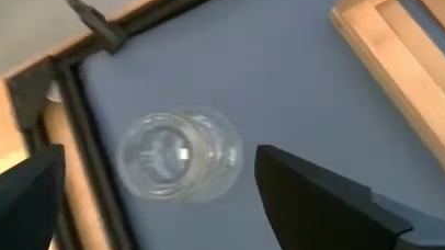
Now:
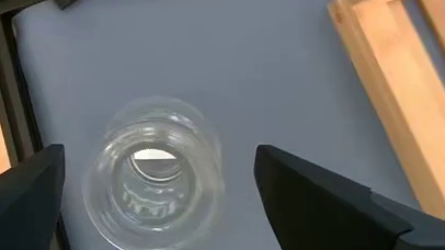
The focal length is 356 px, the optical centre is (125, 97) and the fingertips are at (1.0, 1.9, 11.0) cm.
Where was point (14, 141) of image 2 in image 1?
[88, 161]
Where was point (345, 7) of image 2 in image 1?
[339, 15]
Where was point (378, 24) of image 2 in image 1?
[369, 26]
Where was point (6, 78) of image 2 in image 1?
[77, 111]
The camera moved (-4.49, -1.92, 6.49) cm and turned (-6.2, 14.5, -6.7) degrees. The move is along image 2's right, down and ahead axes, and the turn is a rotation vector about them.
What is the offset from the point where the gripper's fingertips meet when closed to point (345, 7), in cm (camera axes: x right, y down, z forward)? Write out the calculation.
In image 1: (339, 15)
Lens distortion: small
Without the rotation = (339, 15) rotated by (6.2, -14.5, 6.7) degrees = (244, 3)
Disparity in x = 244 - 345 = -101 px
Pixels from centre = 244 - 125 = 119 px
Depth = (focal length * move right - pixels from centre * move ahead) / disparity = (356 * (-4.49) - 119 * 6.49) / (-101) = (-1598.44 - 772.31) / (-101) = -2370.75 / (-101) = 23.5 cm
Right of the camera: about 14.7 cm
Down from the camera: about -6.0 cm
Offset = (right, down, depth) - fingertips = (14.7, -6.0, 23.5) - (1.0, 1.9, 11.0) = (13.7, -7.9, 12.5) cm
Between the fingers? no
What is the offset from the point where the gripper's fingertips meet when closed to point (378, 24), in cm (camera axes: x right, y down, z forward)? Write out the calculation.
In image 1: (369, 26)
Lens distortion: small
Without the rotation = (369, 26) rotated by (6.2, -14.5, 6.7) degrees = (265, 18)
Disparity in x = 265 - 378 = -113 px
Pixels from centre = 265 - 125 = 140 px
Depth = (focal length * move right - pixels from centre * move ahead) / disparity = (356 * (-4.49) - 140 * 6.49) / (-113) = (-1598.44 - 908.6) / (-113) = -2507.04 / (-113) = 22.2 cm
Right of the camera: about 16.0 cm
Down from the camera: about -4.6 cm
Offset = (right, down, depth) - fingertips = (16.0, -4.6, 22.2) - (1.0, 1.9, 11.0) = (15.0, -6.5, 11.2) cm
Between the fingers? no
